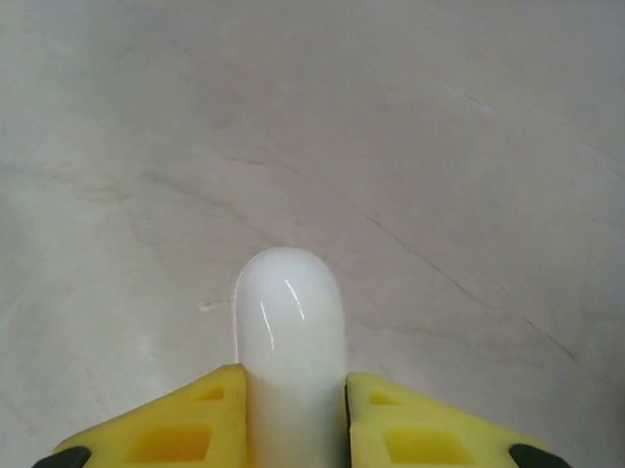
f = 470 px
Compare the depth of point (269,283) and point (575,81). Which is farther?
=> Point (575,81).
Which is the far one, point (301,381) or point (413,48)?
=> Point (413,48).
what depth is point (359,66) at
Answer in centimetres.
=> 26.2cm.
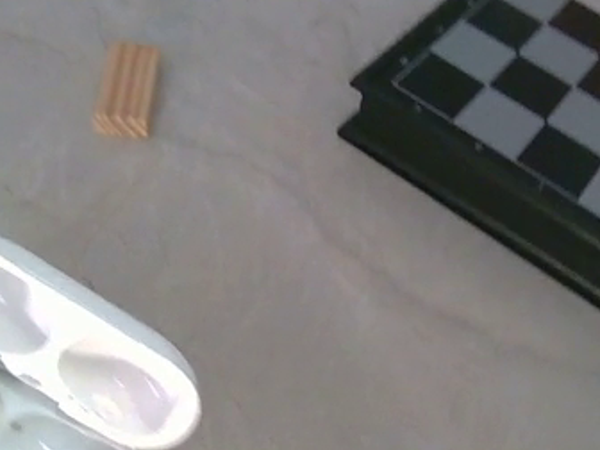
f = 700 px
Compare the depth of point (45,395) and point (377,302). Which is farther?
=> Point (377,302).
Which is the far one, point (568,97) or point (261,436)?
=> Point (568,97).
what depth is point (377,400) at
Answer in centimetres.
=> 32.9cm.
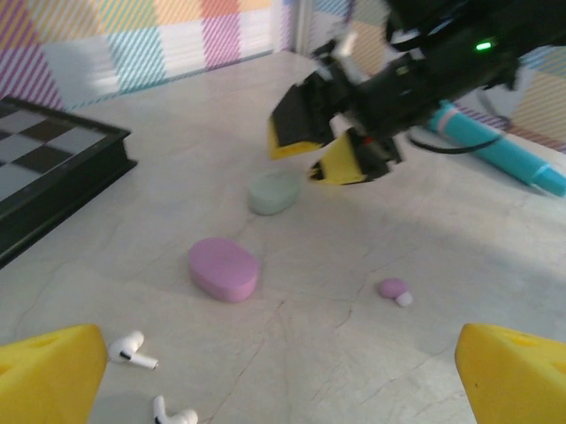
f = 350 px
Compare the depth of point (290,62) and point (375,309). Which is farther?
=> Point (290,62).
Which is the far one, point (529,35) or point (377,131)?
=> Point (377,131).
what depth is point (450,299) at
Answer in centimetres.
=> 29.0cm.
